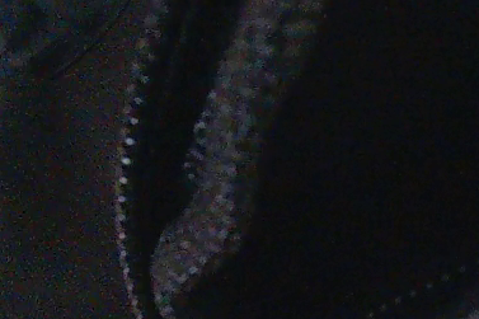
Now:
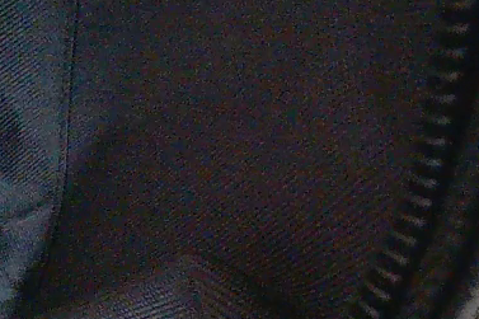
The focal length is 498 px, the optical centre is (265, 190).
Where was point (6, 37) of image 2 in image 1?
out of view
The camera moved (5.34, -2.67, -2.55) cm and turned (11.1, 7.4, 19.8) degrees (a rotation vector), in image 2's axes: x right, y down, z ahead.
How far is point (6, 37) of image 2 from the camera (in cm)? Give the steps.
Same point in image 1: out of view, so can't triangulate
Depth by eye ≈ 17.6 cm
